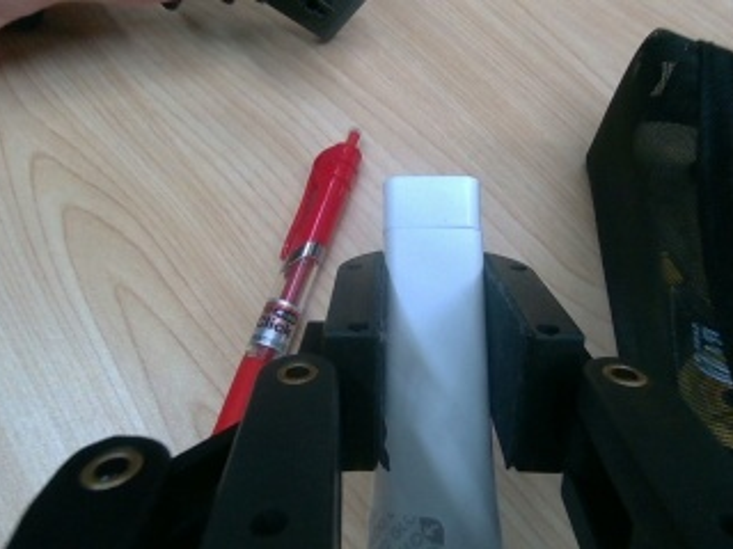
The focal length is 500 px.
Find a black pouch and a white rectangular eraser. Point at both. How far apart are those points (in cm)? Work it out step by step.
Black pouch: at (727, 154), depth ≈ 11.0 cm
White rectangular eraser: at (431, 200), depth ≈ 11.1 cm
Gap across the image ≈ 6.7 cm
Depth gap = 11.1 - 11.0 = 0.1 cm
Straight-line distance = sqrt(gap across the image^2 + depth gap^2) = sqrt(6.7^2 + 0.1^2) = 6.7 cm
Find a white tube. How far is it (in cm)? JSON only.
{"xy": [434, 497], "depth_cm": 8.6}
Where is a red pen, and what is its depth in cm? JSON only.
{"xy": [337, 163], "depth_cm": 18.1}
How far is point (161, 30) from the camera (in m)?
0.218
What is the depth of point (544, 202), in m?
0.192
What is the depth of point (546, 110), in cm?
21.3
